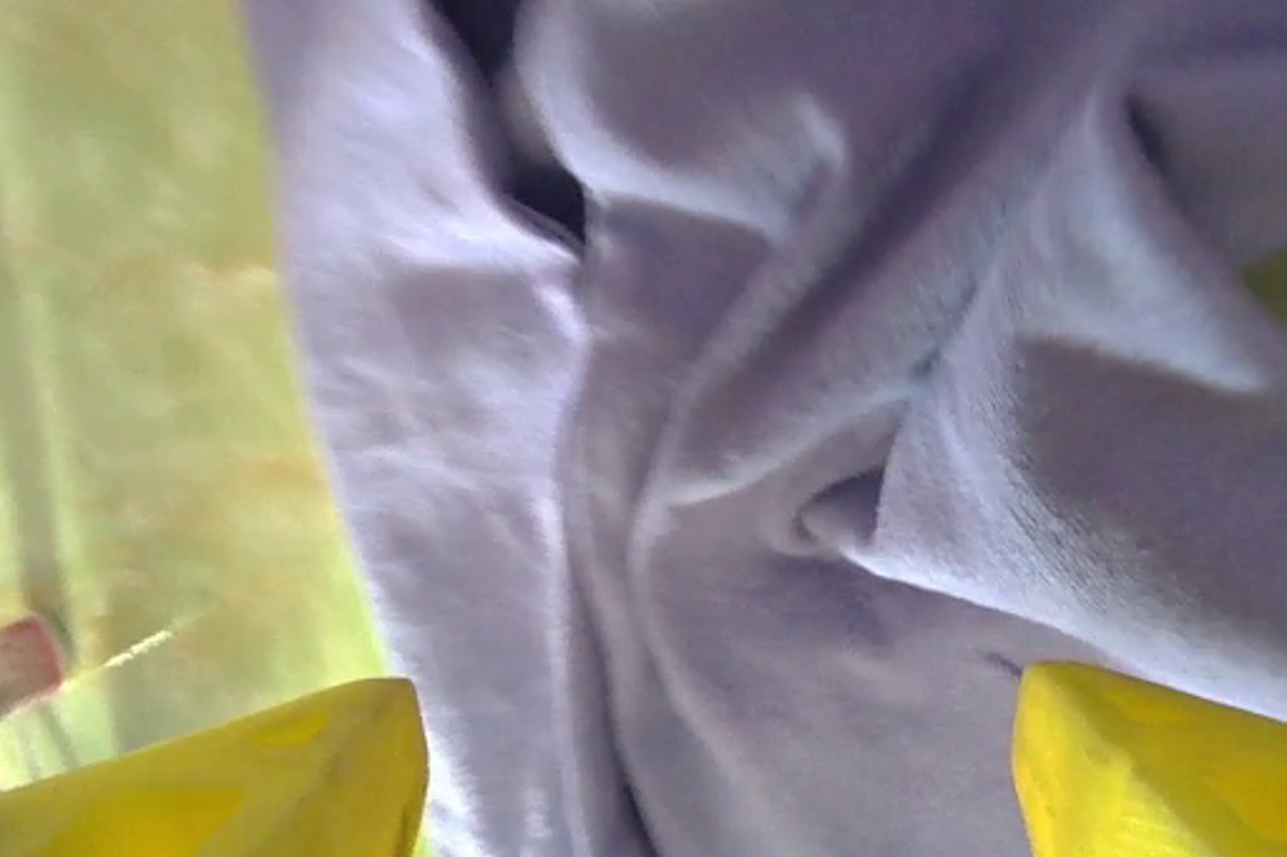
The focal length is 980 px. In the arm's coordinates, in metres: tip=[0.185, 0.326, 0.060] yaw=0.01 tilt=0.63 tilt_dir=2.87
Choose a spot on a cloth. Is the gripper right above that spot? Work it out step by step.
Cloth: at (936, 56)
Where the gripper would land: (886, 560)
Error right in the picture: about 0.000 m
Error up in the picture: about 0.060 m
Picture right, in the arm's axes = (cos(yaw), sin(yaw)) = (cos(0.01), sin(0.01)) = (1.000, 0.010)
Picture up, in the arm's axes = (-sin(yaw), cos(yaw)) = (-0.010, 1.000)
Move = error right * picture right + error up * picture up = 0.000 * (1.000, 0.010) + 0.060 * (-0.010, 1.000) = (-0.001, 0.060) m
Goal = tip + move = (0.185, 0.326) + (-0.001, 0.060) = (0.184, 0.386) m
Length of the move = sqrt((-0.001)^2 + 0.060^2) = 0.060 m
Lined up (within 0.02 m)? 0.060 >= 0.02, so no
